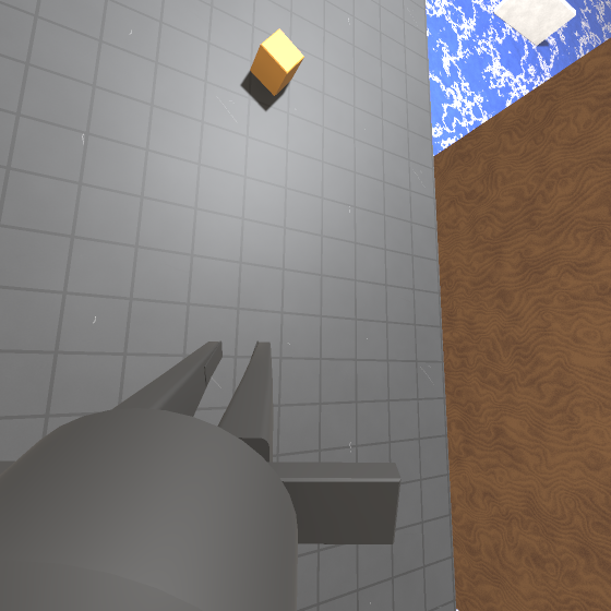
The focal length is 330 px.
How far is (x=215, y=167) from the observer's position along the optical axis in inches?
9.97

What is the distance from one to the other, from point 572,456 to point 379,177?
0.504m

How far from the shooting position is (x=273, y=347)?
254mm

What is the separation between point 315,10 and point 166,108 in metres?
0.198

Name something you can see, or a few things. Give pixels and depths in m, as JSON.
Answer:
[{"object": "block", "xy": [276, 62], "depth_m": 0.261}]

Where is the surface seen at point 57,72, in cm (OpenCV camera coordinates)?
(-15.9, -14.9, 21.3)

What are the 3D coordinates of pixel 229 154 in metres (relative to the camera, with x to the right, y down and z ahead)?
(-0.059, -0.118, 0.260)

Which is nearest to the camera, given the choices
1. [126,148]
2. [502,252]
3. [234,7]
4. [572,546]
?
[126,148]

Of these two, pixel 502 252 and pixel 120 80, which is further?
pixel 502 252

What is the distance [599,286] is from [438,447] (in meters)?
0.382

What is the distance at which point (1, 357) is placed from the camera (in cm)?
18.1

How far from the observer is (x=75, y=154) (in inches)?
8.33

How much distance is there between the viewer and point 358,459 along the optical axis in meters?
0.275

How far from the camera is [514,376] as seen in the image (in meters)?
0.580

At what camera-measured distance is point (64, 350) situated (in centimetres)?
19.5

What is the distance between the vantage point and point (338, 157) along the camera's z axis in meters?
0.310

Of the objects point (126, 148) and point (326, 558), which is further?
point (326, 558)

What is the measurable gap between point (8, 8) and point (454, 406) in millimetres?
783
